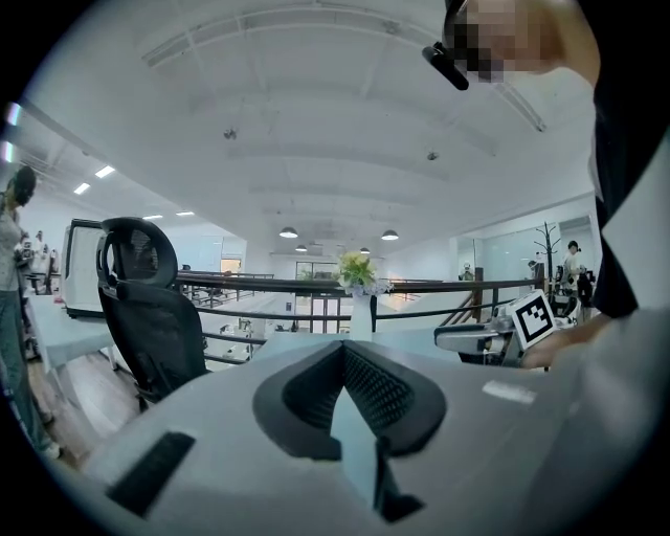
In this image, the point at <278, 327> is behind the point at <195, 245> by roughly 2.61 meters.
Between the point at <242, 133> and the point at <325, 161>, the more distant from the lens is the point at <325, 161>.
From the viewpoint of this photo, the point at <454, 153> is 2.45 meters away.
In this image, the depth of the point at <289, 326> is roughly 6.98 meters.
